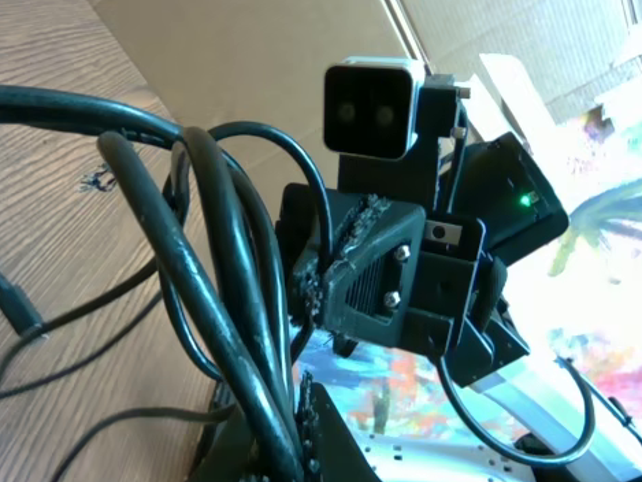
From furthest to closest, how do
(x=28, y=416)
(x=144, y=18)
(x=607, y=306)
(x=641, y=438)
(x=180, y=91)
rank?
(x=607, y=306), (x=180, y=91), (x=144, y=18), (x=641, y=438), (x=28, y=416)

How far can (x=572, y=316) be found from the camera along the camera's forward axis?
1067mm

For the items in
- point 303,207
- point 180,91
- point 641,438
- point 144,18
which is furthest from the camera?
point 180,91

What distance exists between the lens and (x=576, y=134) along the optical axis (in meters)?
0.837

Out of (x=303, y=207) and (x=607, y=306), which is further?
(x=607, y=306)

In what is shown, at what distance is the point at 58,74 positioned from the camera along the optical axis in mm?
575

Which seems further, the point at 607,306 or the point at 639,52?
the point at 607,306

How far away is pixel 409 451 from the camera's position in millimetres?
434

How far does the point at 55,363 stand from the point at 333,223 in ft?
1.177

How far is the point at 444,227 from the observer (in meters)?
0.209

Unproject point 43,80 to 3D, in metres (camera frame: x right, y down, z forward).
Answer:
(-0.355, -0.206, 0.545)

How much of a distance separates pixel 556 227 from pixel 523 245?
0.070 ft

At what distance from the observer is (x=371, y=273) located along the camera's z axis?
18.2 cm

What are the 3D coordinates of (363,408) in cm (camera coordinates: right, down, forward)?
(11.5, 46.2, 123.1)

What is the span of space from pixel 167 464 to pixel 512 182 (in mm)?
440

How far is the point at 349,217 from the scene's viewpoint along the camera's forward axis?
185 mm

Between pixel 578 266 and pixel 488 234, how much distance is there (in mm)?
855

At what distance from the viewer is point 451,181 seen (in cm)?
26.2

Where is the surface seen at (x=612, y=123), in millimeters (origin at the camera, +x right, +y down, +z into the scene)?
(522, -210, 826)

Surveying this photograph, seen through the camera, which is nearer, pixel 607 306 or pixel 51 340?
pixel 51 340

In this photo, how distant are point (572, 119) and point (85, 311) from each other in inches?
33.08

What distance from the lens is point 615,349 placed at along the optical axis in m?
1.112

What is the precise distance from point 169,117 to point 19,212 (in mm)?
422
